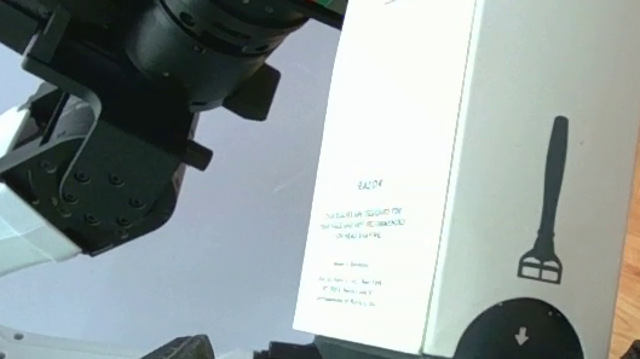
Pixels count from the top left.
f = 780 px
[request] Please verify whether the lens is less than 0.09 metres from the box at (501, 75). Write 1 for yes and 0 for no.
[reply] 0
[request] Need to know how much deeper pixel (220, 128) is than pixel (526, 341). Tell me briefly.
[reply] By about 0.671 metres.
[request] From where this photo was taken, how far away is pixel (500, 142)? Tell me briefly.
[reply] It's about 0.130 metres away.
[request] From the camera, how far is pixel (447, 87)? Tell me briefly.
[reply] I'd estimate 0.136 metres.
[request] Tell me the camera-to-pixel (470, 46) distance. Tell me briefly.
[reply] Its depth is about 0.133 metres.
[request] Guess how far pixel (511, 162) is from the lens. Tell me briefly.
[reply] 0.129 metres, roughly.
